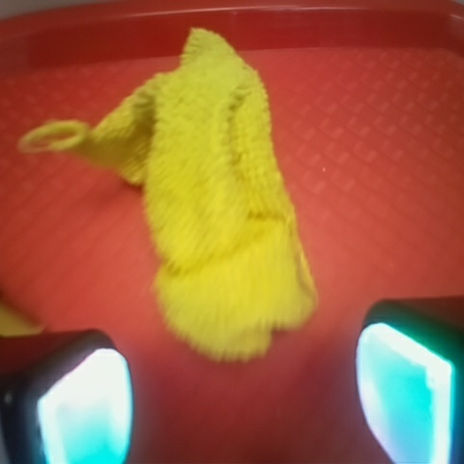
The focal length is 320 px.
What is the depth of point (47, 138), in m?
0.082
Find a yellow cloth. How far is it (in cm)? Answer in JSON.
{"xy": [218, 208], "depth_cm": 7.4}
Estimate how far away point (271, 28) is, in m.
0.132
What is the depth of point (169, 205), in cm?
7.4
